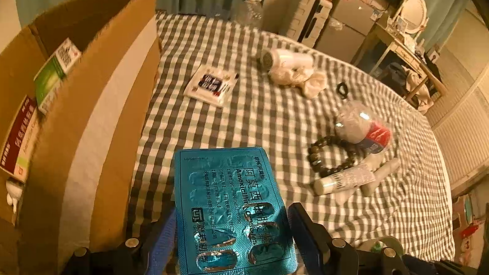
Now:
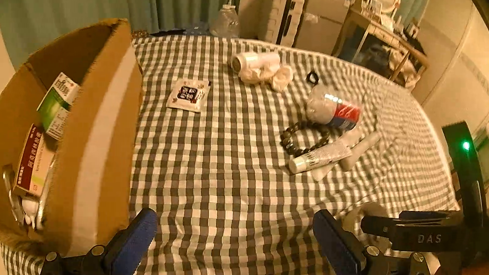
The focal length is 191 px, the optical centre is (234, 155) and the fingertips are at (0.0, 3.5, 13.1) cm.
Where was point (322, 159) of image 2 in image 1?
[349, 183]
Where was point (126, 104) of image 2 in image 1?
[138, 85]
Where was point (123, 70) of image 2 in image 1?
[141, 44]
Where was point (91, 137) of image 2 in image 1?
[91, 117]
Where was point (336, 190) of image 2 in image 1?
[355, 216]
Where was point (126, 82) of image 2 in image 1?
[142, 59]
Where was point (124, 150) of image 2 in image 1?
[130, 139]
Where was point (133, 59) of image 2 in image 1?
[154, 34]
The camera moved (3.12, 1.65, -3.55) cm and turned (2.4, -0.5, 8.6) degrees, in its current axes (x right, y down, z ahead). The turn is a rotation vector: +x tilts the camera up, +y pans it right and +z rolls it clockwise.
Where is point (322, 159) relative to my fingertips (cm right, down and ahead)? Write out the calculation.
In image 1: (349, 183)
Lens distortion: too large to triangulate
Estimated depth ≈ 24.6 cm
Right of the camera ≈ 12.2 cm
Down from the camera ≈ 0.6 cm
From the fingertips = (right, down, depth) - fingertips = (12.2, 0.6, 24.6) - (0.0, 3.5, 13.1) = (12.2, -2.9, 11.5) cm
Between the fingers? no
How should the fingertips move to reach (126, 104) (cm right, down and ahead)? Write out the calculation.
In image 1: (138, 85)
Lens distortion: too large to triangulate
Estimated depth ≈ 19.9 cm
Right of the camera ≈ -13.1 cm
Down from the camera ≈ -6.2 cm
From the fingertips = (right, down, depth) - fingertips = (-13.1, -6.2, 19.9) - (0.0, 3.5, 13.1) = (-13.1, -9.7, 6.8) cm
Between the fingers? no
